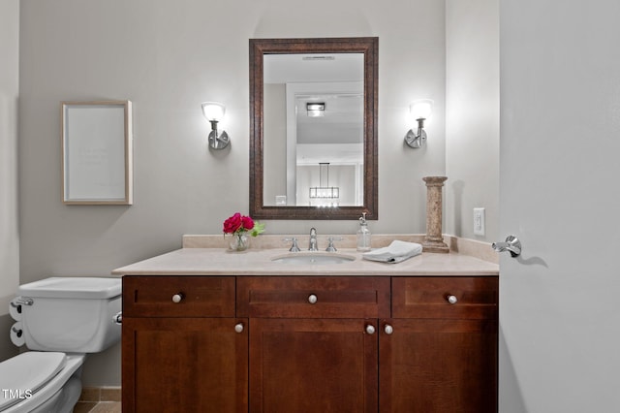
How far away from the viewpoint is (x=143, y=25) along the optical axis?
1837mm

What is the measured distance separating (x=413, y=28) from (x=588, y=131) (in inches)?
55.6

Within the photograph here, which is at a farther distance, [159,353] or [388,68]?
[388,68]

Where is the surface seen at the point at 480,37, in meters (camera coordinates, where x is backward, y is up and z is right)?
(-1.44, 0.76, 0.76)

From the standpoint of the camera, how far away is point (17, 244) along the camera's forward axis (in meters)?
1.84

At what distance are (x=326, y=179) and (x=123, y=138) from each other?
118 centimetres

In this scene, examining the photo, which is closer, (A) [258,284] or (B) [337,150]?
(A) [258,284]

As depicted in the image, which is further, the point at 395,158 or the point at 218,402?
the point at 395,158

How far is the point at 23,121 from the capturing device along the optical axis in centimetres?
184

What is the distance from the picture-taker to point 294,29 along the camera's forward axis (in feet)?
6.01

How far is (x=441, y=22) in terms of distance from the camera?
1809 millimetres

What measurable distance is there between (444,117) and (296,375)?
60.3 inches

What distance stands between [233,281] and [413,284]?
0.69m

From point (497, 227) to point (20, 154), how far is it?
2506mm

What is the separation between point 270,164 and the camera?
184 centimetres

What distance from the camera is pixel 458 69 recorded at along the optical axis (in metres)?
1.64

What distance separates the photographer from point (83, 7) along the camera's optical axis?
1.84 meters

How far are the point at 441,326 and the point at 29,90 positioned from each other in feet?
8.08

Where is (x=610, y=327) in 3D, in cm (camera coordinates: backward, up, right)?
(-63, -24, 59)

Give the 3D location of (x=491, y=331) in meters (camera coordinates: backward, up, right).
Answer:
(-1.20, -0.46, 0.68)

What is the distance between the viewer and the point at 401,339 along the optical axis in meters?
1.21
